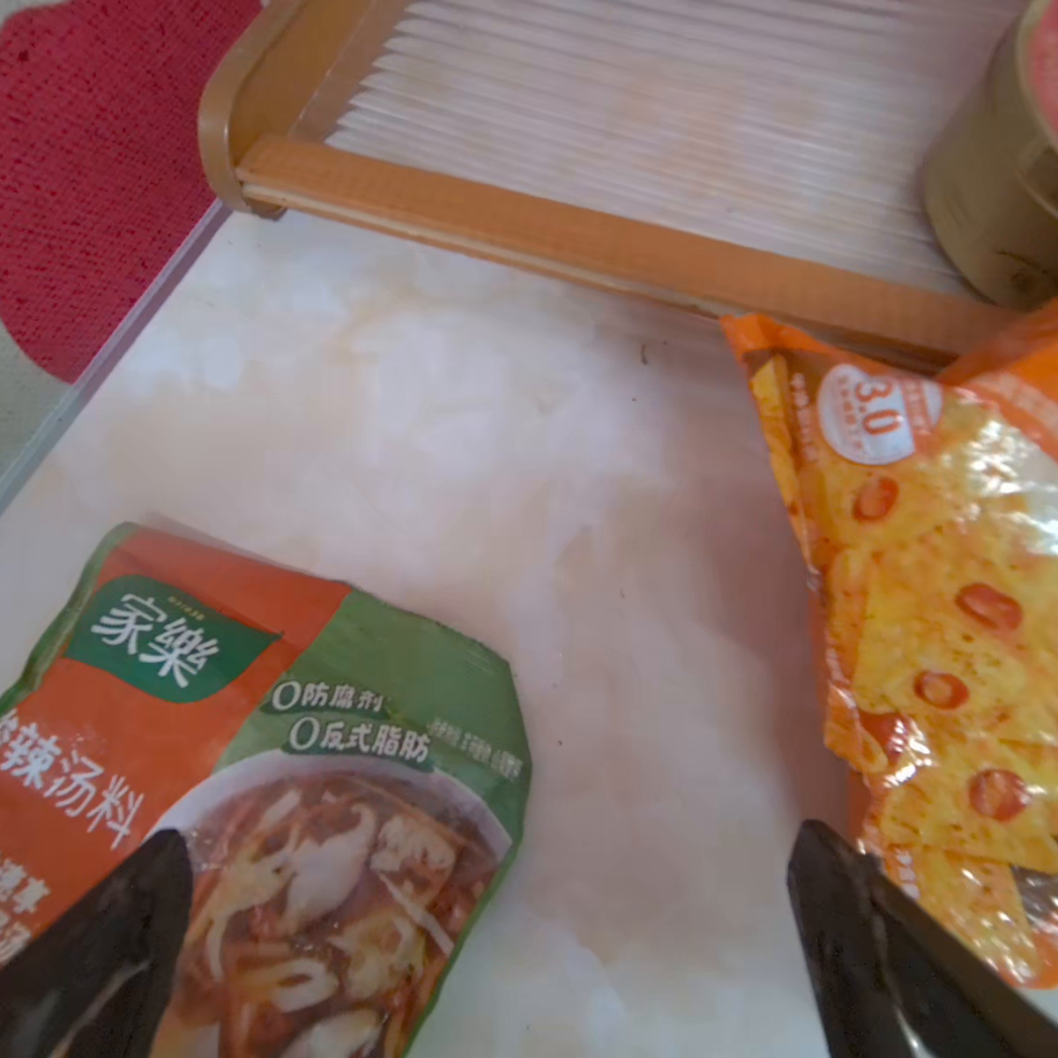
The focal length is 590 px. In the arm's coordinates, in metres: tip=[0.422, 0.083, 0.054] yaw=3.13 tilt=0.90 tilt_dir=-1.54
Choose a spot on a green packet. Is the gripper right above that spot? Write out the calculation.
Green packet: pixel (229, 703)
Spot straight below the gripper: (488, 841)
Offset right in the picture ~ -0.057 m
Offset up in the picture ~ 0.026 m
Picture right, in the arm's axes = (cos(yaw), sin(yaw)) = (cos(3.13), sin(3.13)) = (-1.000, 0.012)
Picture up, in the arm's axes = (-sin(yaw), cos(yaw)) = (-0.012, -1.000)
Move = offset right * picture right + offset up * picture up = -0.057 * (-1.000, 0.012) + 0.026 * (-0.012, -1.000) = (0.057, -0.027) m
Goal = tip + move = (0.422, 0.083) + (0.057, -0.027) = (0.479, 0.056) m
Length of the move = sqrt(0.057**2 + (-0.027)**2) = 0.063 m
Lined up (within 0.02 m)? 0.063 >= 0.02, so no
